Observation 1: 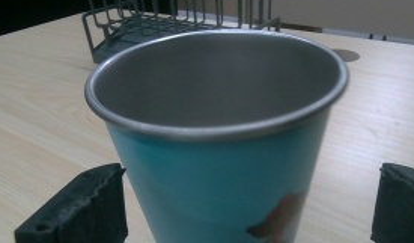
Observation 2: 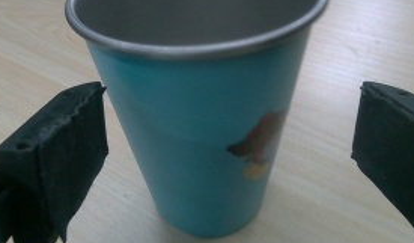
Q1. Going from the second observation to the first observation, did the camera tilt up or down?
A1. up

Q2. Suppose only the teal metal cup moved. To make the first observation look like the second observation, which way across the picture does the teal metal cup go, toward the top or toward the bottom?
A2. toward the top

